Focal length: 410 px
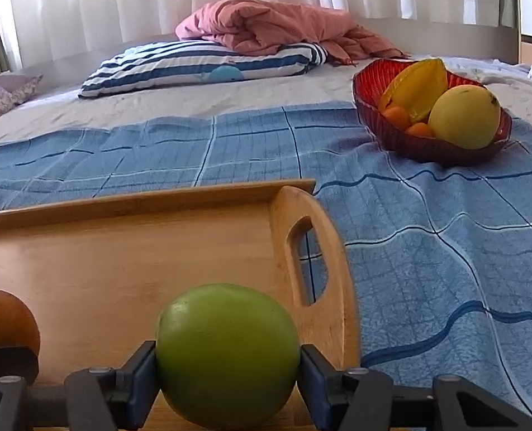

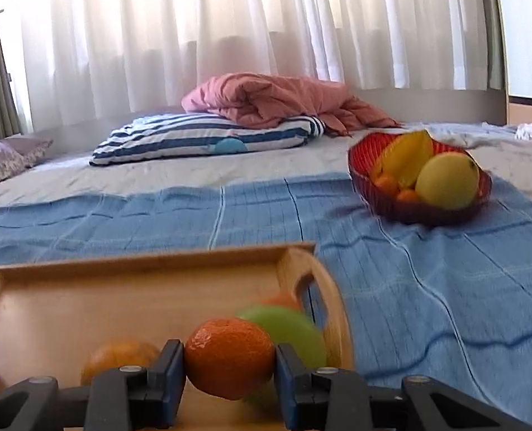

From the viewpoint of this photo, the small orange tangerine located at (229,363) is 12.7 cm away.
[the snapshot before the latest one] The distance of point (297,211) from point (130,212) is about 15.2 cm.
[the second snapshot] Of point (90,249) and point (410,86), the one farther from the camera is point (410,86).
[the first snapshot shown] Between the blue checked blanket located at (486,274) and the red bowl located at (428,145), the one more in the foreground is the blue checked blanket.
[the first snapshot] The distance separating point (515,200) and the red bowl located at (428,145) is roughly 12.2 cm.
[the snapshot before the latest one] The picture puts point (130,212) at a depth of 35.4 cm.
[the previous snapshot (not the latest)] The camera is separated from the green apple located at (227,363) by 11.8 cm.
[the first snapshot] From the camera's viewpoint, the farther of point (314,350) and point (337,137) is point (337,137).
